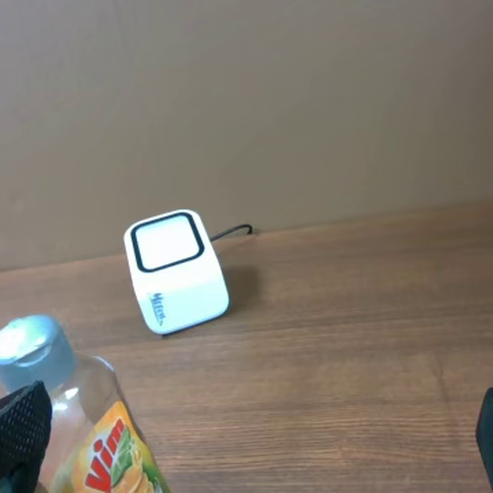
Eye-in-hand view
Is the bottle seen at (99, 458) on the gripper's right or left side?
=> Easy: left.
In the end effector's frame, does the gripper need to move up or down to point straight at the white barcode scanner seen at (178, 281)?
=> Move the gripper down.
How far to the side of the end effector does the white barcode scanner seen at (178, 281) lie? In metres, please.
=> 0.088 metres left or so.
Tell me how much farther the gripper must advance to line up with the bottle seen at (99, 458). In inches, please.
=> 2.9 inches from the fingertips.
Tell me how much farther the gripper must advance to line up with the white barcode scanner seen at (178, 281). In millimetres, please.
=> It's 319 millimetres.
